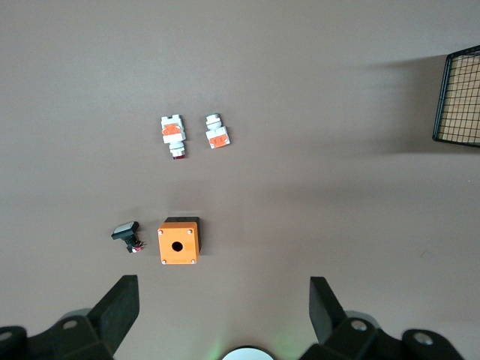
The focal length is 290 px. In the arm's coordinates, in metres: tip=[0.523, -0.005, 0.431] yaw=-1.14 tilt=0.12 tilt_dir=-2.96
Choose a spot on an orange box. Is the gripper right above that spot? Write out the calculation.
Orange box: at (178, 234)
Going straight down, the gripper lands at: (243, 169)
Gap right in the image ≈ -0.127 m
Gap up in the image ≈ -0.116 m
Image right, in the arm's axes = (cos(yaw), sin(yaw)) = (cos(-1.14), sin(-1.14)) = (0.418, -0.909)
Image up, in the arm's axes = (-sin(yaw), cos(yaw)) = (0.909, 0.418)
Move = gap right · image right + gap up · image up = -0.127 · (0.418, -0.909) + (-0.116) · (0.909, 0.418) = (-0.159, 0.067) m
New position = tip + move = (0.523, -0.005) + (-0.159, 0.067) = (0.364, 0.062) m
Distance to move = √((-0.159)² + 0.067²) = 0.173 m
Lined up (within 0.02 m)? 0.173 ≥ 0.02, so no
